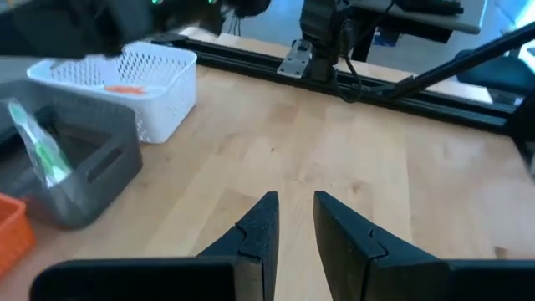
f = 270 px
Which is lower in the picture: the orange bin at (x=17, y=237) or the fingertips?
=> The orange bin at (x=17, y=237)
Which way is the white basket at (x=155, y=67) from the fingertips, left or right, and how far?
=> Left by 8.2 in
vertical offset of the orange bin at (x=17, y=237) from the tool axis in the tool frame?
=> Down by 4.2 in
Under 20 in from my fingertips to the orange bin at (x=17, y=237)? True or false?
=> True
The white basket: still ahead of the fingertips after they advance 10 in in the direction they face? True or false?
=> True
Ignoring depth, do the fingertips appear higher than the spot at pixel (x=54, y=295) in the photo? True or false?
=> True
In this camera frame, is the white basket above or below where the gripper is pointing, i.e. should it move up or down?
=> Up
